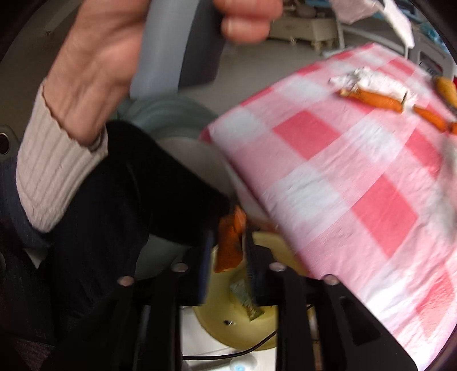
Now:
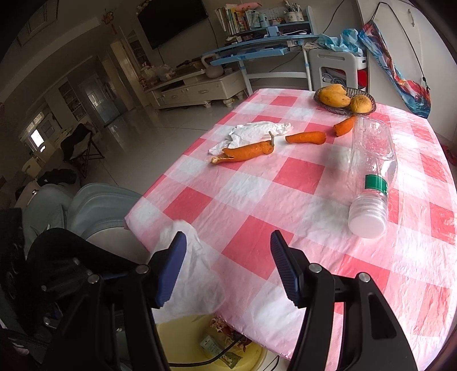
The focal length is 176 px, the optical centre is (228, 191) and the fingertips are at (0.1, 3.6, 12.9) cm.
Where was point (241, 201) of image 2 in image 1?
[375, 151]
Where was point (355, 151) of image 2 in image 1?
out of view
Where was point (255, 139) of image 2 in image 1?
[385, 91]
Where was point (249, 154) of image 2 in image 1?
[381, 103]
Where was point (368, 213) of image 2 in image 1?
out of view
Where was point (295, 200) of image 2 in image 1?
[423, 179]
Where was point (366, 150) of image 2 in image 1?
out of view
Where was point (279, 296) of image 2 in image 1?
[393, 283]
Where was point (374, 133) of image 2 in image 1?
out of view
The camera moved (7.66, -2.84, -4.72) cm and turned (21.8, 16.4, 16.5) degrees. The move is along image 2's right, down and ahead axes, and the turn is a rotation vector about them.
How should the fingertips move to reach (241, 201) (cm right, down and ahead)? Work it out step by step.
Match in image 1: (375, 151)
Lens distortion: too large to triangulate
Depth ≈ 21.7 cm
Right of the camera = (x - centre x) * depth / focal length = (241 - 228) * 21.7 / 176 = 1.6 cm
Down from the camera = (y - centre y) * depth / focal length = (201 - 191) * 21.7 / 176 = 1.2 cm
From the fingertips = (right, down, depth) - fingertips = (1.6, 1.2, 21.7) - (0.1, 3.6, 12.9) = (1.5, -2.4, 8.8) cm
If I closed now, would that point be between the fingertips? no
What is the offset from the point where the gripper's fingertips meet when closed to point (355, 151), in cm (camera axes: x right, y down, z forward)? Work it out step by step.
Match in image 1: out of view, so can't triangulate
Depth ≈ 15.6 cm
Right of the camera ≈ 14.2 cm
Down from the camera ≈ -4.5 cm
From the fingertips = (right, down, depth) - fingertips = (14.2, -4.5, 15.6) - (0.1, 3.6, 12.9) = (14.1, -8.1, 2.7) cm
If I closed now, would that point be between the fingertips? no
